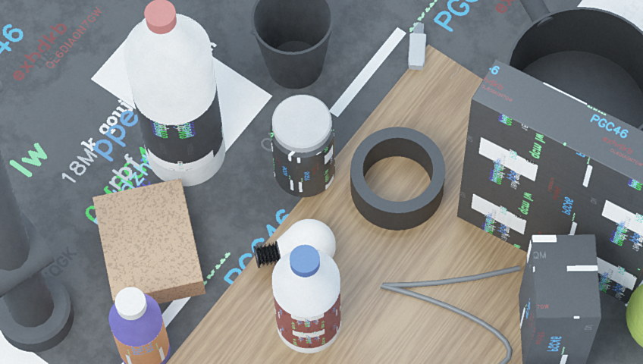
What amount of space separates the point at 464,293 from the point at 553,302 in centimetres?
19.8

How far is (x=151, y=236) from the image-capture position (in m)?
2.03

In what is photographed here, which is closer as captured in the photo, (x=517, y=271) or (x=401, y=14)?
(x=517, y=271)

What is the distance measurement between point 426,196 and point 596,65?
270 mm

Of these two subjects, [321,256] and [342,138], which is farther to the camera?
[342,138]

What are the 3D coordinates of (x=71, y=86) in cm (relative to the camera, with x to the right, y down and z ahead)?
(-28.3, -10.9, 214.9)

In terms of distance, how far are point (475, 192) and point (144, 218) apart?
1.167 feet

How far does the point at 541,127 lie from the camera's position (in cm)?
179.7

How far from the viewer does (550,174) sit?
185.8 cm

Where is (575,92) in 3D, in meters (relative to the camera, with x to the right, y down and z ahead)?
(0.286, -0.100, 2.127)

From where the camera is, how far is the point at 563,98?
5.935ft

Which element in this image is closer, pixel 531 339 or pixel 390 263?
pixel 531 339

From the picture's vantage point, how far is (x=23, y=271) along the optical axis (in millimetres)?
1850

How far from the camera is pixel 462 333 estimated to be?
6.614 ft

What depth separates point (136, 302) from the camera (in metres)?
1.88

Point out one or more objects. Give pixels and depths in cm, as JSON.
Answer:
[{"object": "bottle", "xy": [307, 299], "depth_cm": 188.5}]

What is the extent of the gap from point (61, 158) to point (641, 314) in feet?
2.16

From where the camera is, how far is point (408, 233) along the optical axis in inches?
81.27
